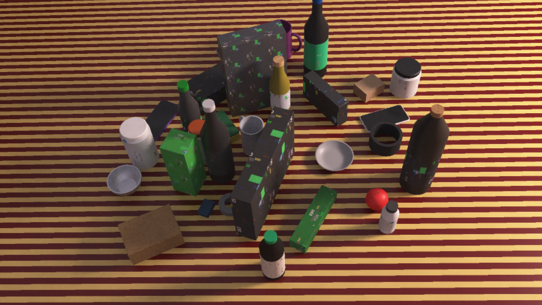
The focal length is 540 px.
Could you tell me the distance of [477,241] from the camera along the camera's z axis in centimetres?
139.7

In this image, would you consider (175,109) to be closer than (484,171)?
No

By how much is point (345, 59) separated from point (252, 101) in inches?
14.99

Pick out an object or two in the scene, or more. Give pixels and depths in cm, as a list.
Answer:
- bottle (216,145): 139.3 cm
- bowl (124,180): 155.4 cm
- block (206,208): 147.0 cm
- box (368,88): 167.9 cm

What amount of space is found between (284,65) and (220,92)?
238 millimetres

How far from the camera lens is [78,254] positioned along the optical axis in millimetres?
1423

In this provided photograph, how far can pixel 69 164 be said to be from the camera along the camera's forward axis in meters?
1.600

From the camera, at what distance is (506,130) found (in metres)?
1.607

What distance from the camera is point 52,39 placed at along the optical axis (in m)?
1.936

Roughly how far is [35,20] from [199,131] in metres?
0.969

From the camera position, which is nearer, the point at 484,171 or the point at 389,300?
the point at 389,300

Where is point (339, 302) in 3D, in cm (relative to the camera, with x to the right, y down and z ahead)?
(16.8, 36.6, 131.6)

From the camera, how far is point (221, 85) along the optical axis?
1.686 m

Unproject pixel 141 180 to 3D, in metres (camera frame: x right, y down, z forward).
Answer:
(-0.365, 0.079, 1.513)

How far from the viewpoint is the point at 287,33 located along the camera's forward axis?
173.3 centimetres

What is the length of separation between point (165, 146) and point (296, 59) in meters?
0.650

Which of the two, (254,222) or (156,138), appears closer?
(254,222)

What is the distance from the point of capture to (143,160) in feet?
5.034
